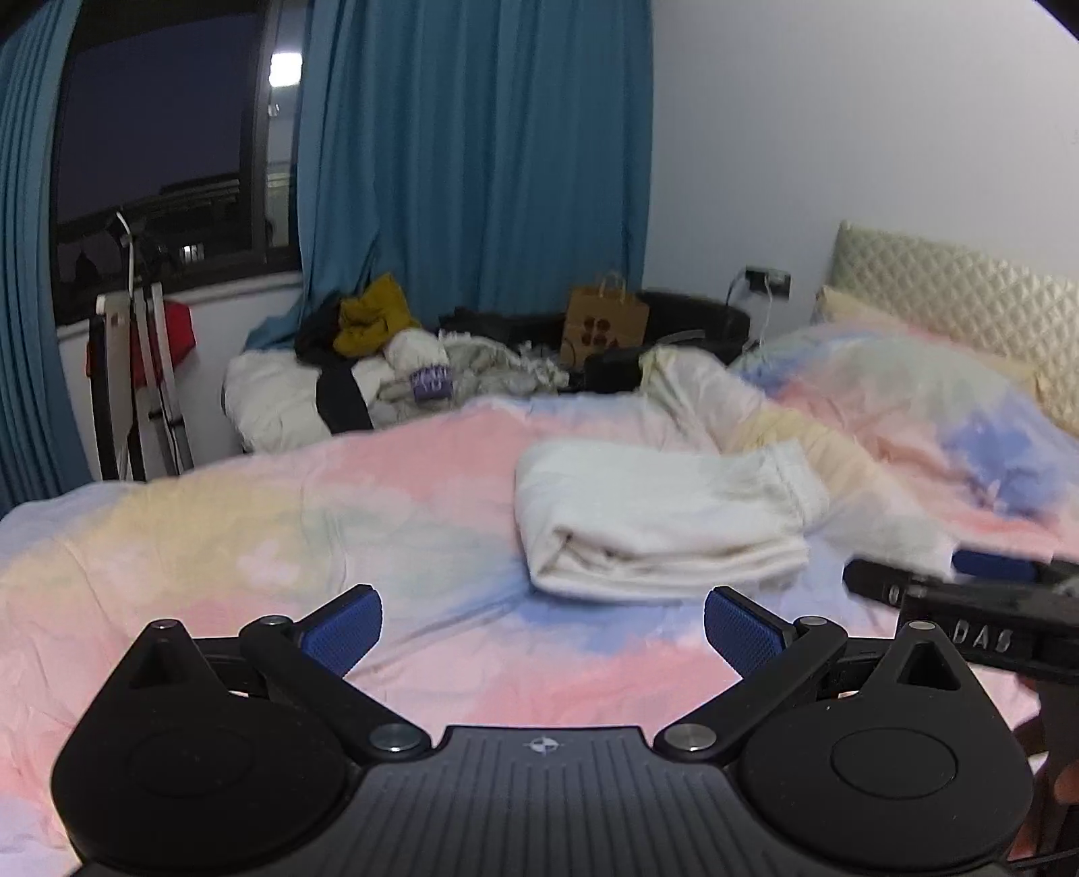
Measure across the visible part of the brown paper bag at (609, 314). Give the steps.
Physical size ~ 30.8 cm
Opposite edges: (563, 332), (642, 302)
Apparent size = sqrt((642 - 563)**2 + (332 - 302)**2) = 85 px
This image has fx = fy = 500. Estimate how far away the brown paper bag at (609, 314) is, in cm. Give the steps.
Depth = focal length * physical size / apparent size = 500 * 30.8 / 85 = 181.2 cm
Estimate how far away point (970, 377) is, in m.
0.631
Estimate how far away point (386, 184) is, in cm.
147.5
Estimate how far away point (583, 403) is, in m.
0.844
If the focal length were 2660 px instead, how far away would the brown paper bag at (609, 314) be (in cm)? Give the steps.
Depth = focal length * physical size / apparent size = 2660 * 30.8 / 85 = 963.9 cm
